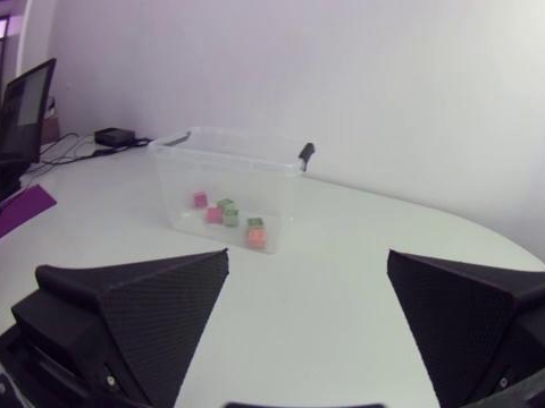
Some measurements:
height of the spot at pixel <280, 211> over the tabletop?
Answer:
3.8 inches
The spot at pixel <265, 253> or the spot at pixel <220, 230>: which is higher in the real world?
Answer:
The spot at pixel <220, 230>
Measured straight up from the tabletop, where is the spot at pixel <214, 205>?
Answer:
3.2 inches
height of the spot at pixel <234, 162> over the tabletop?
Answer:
6.7 inches
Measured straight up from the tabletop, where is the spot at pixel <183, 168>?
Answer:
5.6 inches
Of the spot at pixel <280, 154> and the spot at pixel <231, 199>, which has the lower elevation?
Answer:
The spot at pixel <231, 199>
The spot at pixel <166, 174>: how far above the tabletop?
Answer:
5.0 inches
